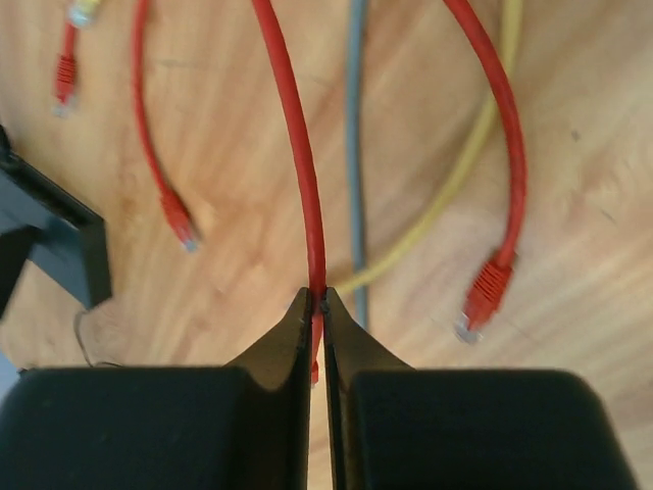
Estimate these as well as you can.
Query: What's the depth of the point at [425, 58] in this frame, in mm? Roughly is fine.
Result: The camera is 152 mm from the point at [425, 58].
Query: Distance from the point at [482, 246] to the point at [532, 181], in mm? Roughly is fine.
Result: roughly 35 mm
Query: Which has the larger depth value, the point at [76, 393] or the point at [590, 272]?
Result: The more distant is the point at [590, 272].
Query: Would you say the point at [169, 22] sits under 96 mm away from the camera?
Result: no
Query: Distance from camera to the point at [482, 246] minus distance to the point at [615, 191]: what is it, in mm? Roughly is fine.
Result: The point at [482, 246] sits 34 mm further back.
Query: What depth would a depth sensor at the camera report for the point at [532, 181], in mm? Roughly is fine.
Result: It's 151 mm away.
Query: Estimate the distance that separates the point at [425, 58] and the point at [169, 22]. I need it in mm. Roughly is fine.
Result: About 141 mm apart.
